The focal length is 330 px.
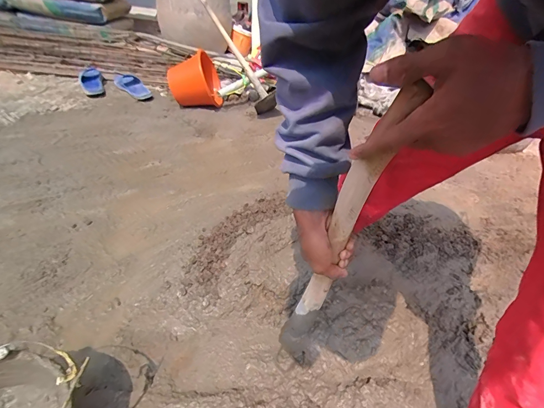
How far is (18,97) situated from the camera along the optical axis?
76.37 inches

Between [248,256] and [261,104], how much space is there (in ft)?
3.394

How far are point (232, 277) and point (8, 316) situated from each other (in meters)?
0.594

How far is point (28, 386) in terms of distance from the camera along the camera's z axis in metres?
0.674

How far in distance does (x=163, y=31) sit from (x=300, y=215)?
2.152m

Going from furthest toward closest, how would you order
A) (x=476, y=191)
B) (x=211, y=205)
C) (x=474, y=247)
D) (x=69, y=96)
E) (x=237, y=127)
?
(x=69, y=96), (x=237, y=127), (x=476, y=191), (x=211, y=205), (x=474, y=247)

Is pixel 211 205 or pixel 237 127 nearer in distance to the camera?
pixel 211 205

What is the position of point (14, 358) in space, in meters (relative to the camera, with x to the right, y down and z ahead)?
(-0.457, 0.276, 0.623)

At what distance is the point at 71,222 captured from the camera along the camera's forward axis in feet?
3.834

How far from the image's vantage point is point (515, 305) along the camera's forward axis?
46.1 centimetres

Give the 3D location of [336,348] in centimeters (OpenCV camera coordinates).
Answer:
(13.0, 28.8, 64.5)

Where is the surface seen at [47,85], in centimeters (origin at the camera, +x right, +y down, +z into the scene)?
(-128.6, -68.6, 197.6)

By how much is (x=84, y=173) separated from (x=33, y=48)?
4.949 feet

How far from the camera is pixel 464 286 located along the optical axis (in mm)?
892

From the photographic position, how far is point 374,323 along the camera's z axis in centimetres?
65.2

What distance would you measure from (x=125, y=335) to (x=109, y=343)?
3.9 cm

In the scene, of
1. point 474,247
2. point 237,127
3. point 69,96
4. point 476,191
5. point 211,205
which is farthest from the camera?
point 69,96

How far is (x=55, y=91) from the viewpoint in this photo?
191.5 centimetres

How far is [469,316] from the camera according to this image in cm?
83.1

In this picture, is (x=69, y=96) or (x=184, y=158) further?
(x=69, y=96)

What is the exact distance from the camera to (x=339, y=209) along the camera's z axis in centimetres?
39.6

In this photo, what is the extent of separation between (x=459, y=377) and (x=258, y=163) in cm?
104.4

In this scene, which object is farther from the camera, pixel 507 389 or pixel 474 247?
pixel 474 247
